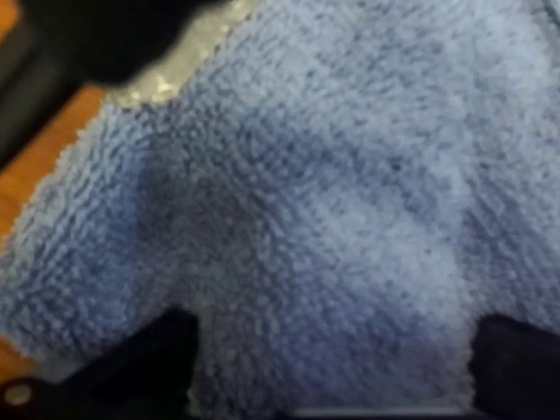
Operator: What's the distance to the surface at (x=211, y=296) from the camera position? I need it in centimetres. Return JSON.
Robot: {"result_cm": 13.3}
Operator: Point to the towel. Return JSON.
Robot: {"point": [376, 173]}
Operator: what depth is the surface at (x=458, y=379) at
I need it in centimetres. Return JSON.
Robot: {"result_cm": 13.6}
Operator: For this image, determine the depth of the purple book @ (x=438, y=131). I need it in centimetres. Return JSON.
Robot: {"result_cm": null}
